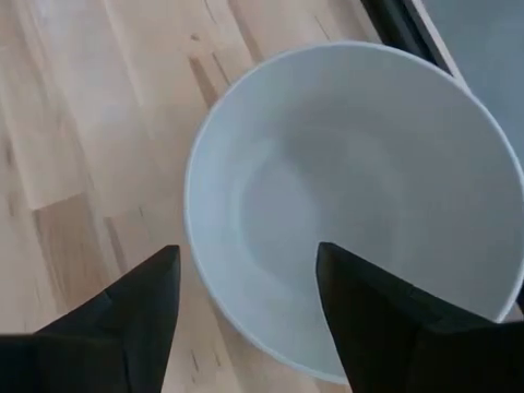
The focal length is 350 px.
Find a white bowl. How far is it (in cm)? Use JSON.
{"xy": [371, 197], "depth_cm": 24.0}
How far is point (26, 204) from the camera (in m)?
0.233
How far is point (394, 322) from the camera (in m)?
0.065
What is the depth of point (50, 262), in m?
0.226
